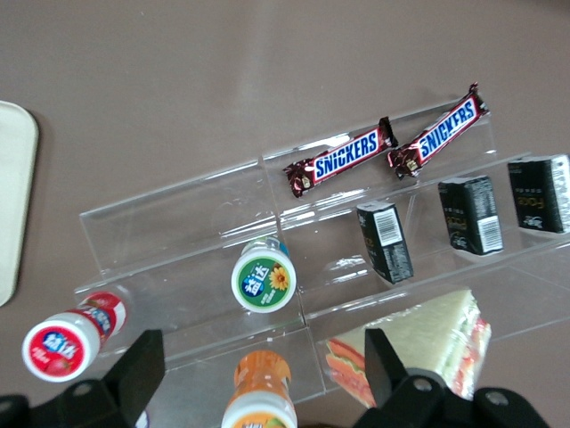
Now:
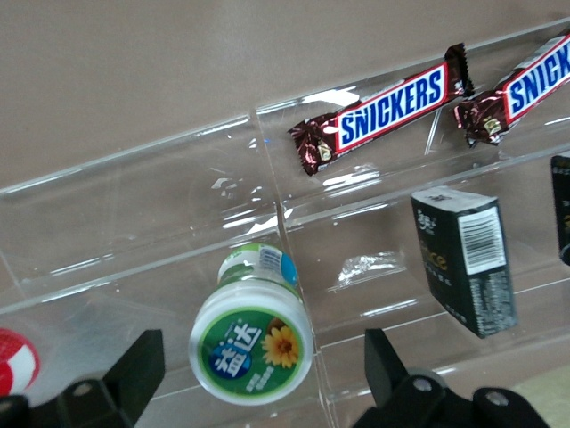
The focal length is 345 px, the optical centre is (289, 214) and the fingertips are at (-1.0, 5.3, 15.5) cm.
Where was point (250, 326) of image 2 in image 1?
[263, 267]
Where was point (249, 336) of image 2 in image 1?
[263, 272]
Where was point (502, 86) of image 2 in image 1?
[415, 141]
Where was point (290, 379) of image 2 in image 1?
[284, 297]
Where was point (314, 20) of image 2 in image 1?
[299, 100]
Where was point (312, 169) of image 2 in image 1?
[298, 194]
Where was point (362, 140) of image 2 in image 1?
[329, 174]
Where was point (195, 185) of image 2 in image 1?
[223, 205]
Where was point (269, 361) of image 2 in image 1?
[273, 286]
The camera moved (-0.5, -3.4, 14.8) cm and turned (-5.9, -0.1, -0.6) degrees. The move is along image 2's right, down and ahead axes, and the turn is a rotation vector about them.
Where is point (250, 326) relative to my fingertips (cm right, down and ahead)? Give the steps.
Match in image 1: (263, 267)
Lens distortion: small
Corrected for the turn = (263, 267) rotated by (5.9, 0.1, 0.6) degrees = (264, 231)
Disparity in y = 231 - 326 = -95 px
Pixels from centre = 231 - 214 = 17 px
Depth = (focal length * move down - pixels from centre * move ahead) / disparity = (345 * (-3.4) - 17 * 14.8) / (-95) = (-1173 - 251.6) / (-95) = -1424.6 / (-95) = 15.0 cm
Right of the camera = (x - centre x) * depth / focal length = (250 - 289) * 15.0 / 345 = -1.7 cm
Down from the camera = (y - centre y) * depth / focal length = (326 - 214) * 15.0 / 345 = 4.9 cm
From the fingertips = (right, down, depth) - fingertips = (-1.7, 4.9, 15.0) - (-1.0, 5.3, 15.5) = (-0.7, -0.4, -0.5) cm
Between the fingers? yes
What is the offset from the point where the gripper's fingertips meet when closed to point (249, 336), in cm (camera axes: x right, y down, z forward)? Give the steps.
Match in image 1: (263, 272)
Lens distortion: small
Corrected for the turn = (263, 272) rotated by (5.9, 0.1, 0.6) degrees = (263, 236)
Disparity in y = 236 - 336 = -100 px
Pixels from centre = 236 - 214 = 22 px
Depth = (focal length * move down - pixels from centre * move ahead) / disparity = (345 * (-3.4) - 22 * 14.8) / (-100) = (-1173 - 325.6) / (-100) = -1498.6 / (-100) = 15.0 cm
Right of the camera = (x - centre x) * depth / focal length = (249 - 289) * 15.0 / 345 = -1.7 cm
Down from the camera = (y - centre y) * depth / focal length = (336 - 214) * 15.0 / 345 = 5.3 cm
From the fingertips = (right, down, depth) - fingertips = (-1.7, 5.3, 15.0) - (-1.0, 5.3, 15.5) = (-0.7, 0.0, -0.5) cm
Between the fingers? yes
